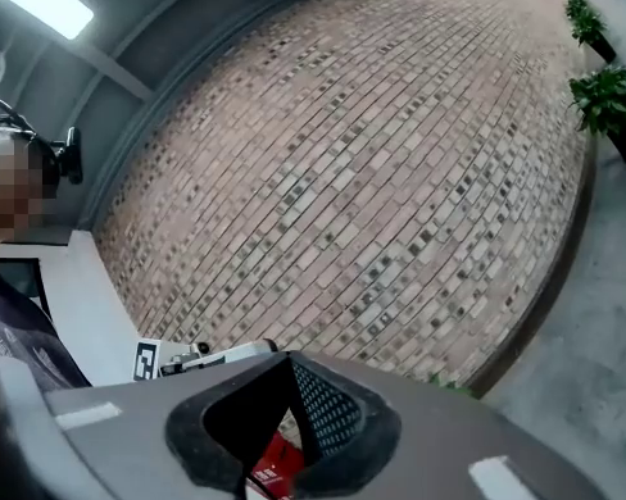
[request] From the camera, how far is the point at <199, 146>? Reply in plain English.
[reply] I'd say 97.1 centimeters.
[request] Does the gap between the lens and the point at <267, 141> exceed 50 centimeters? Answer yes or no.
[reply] yes
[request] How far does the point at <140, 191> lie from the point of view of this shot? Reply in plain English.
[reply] That's 103.3 centimeters.
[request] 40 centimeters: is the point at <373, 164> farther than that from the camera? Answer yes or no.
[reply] yes
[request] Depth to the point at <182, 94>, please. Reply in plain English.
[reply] Looks like 103.7 centimeters.
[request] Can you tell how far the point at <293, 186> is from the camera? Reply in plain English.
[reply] The point at <293, 186> sits about 87.6 centimeters away.
